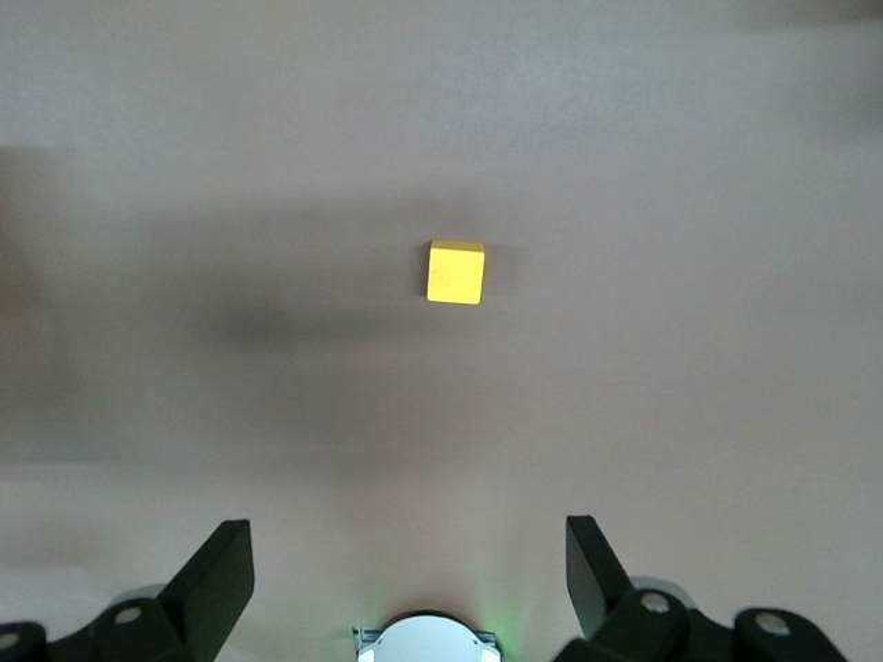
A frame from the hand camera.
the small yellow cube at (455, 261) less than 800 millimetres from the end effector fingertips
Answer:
Yes.
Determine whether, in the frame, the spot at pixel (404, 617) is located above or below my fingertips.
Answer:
Below.
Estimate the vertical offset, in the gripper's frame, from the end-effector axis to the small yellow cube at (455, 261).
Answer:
87 millimetres up.
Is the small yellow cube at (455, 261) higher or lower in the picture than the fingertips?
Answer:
Higher.
